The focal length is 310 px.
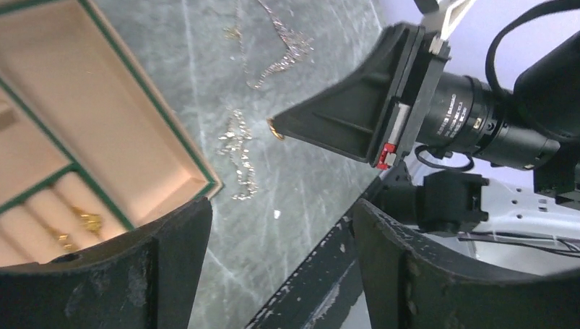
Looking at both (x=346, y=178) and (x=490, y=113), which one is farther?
(x=346, y=178)

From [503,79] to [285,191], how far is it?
0.489 meters

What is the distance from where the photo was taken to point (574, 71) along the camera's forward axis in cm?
16.8

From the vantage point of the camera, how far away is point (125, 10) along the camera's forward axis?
271 millimetres

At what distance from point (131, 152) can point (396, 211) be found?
378mm

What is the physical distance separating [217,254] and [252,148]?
119 mm

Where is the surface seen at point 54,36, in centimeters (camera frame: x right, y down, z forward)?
(-15.0, -8.1, 19.9)

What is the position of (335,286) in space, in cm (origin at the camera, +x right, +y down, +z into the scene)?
(6.1, 16.4, 41.6)

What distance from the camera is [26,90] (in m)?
0.188

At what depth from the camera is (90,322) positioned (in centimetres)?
6.2

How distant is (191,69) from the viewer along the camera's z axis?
12.12 inches

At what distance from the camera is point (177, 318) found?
0.106 meters

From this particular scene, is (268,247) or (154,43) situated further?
(268,247)

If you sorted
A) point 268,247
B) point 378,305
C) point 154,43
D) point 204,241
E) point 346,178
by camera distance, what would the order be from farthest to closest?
1. point 346,178
2. point 268,247
3. point 154,43
4. point 204,241
5. point 378,305

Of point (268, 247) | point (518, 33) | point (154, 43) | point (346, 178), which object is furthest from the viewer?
point (518, 33)

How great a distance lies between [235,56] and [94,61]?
15.8cm

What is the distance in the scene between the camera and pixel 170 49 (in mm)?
295

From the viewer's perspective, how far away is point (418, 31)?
0.662 ft

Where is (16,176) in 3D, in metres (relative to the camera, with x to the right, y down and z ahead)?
(-0.158, 0.007, 0.180)

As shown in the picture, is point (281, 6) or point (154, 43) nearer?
point (154, 43)

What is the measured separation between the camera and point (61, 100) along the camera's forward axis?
7.88 inches

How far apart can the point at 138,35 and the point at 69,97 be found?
4.00 inches

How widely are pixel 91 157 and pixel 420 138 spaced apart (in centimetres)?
23.3
